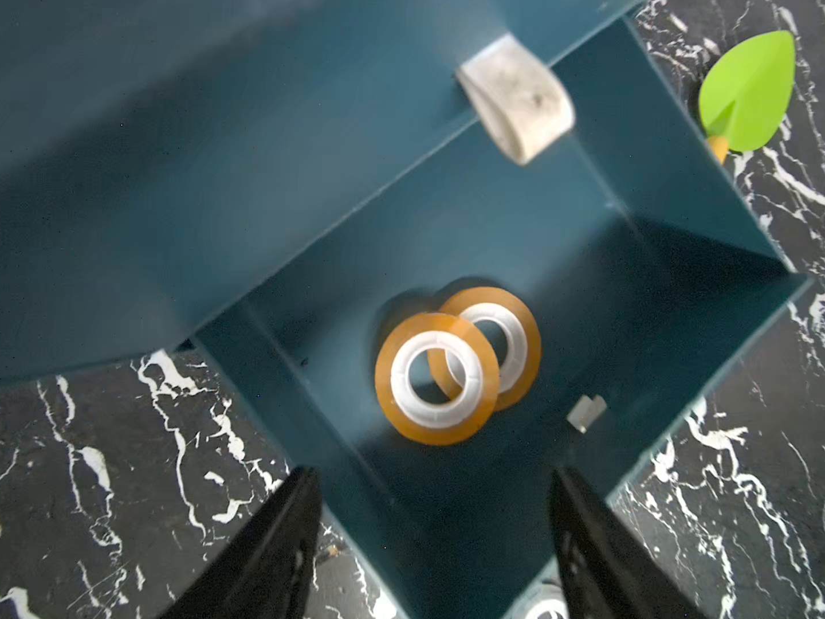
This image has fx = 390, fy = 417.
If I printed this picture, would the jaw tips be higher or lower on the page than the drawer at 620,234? lower
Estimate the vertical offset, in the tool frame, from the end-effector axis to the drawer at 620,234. 4 millimeters up
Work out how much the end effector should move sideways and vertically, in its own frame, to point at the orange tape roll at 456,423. 9 millimeters right and 66 millimeters down
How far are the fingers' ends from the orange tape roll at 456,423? approx. 104 millimeters
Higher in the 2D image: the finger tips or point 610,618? the finger tips
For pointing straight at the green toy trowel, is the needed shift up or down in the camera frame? up
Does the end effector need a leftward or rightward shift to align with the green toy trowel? right
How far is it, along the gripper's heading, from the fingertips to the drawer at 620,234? approx. 148 millimeters
